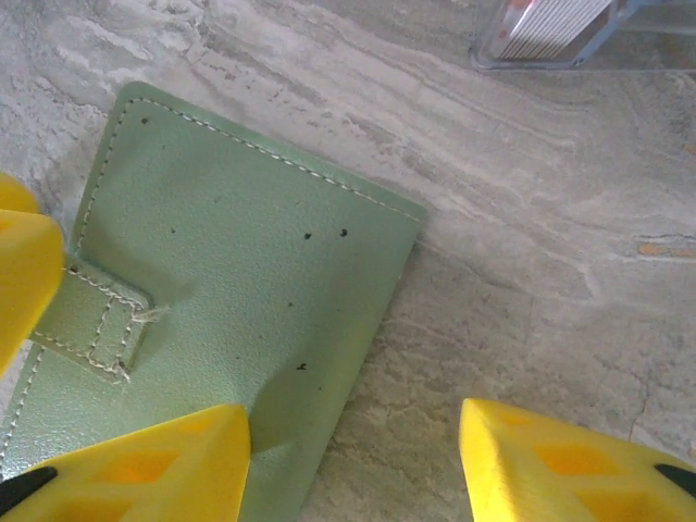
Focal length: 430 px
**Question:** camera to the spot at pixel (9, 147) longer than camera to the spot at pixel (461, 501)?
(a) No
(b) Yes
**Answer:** b

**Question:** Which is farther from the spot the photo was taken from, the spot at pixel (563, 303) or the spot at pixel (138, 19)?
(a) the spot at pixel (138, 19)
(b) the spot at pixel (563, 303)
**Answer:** a

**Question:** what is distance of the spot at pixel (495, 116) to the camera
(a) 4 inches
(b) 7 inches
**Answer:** a

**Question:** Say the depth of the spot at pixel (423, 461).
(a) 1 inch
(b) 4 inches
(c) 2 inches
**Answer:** b

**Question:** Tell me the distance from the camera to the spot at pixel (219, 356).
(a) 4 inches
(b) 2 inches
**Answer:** a

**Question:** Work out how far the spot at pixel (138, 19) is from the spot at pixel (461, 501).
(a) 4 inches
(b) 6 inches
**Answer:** b

